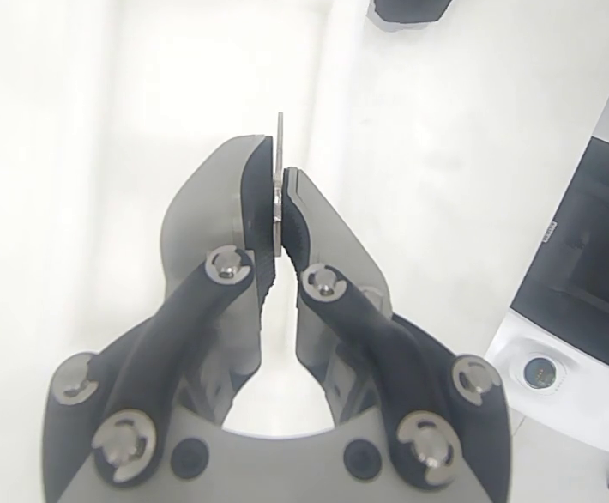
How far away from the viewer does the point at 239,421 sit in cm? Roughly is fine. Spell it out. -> Thirty-one centimetres
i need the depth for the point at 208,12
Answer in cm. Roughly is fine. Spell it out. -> Twenty-three centimetres
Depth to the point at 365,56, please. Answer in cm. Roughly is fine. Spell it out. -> Twenty-six centimetres
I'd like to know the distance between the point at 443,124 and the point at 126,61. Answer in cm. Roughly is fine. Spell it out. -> Twenty-one centimetres
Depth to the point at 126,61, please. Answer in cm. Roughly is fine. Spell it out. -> Twenty-four centimetres
